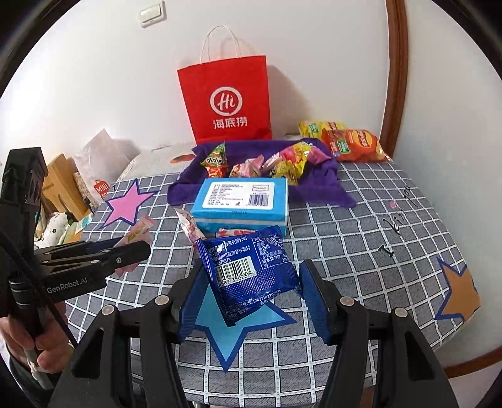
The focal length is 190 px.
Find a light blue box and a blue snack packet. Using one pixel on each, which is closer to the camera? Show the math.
Light blue box: at (225, 203), depth ≈ 30.7 cm
Blue snack packet: at (250, 268), depth ≈ 10.1 cm
Comparison: 10.1 < 30.7
Closer: blue snack packet
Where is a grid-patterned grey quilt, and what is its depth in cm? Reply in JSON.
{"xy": [379, 249], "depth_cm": 27.6}
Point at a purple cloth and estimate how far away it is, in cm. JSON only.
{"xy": [317, 186], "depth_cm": 35.0}
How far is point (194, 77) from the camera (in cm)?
38.2
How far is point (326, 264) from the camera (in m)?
0.275
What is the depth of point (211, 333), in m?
0.215
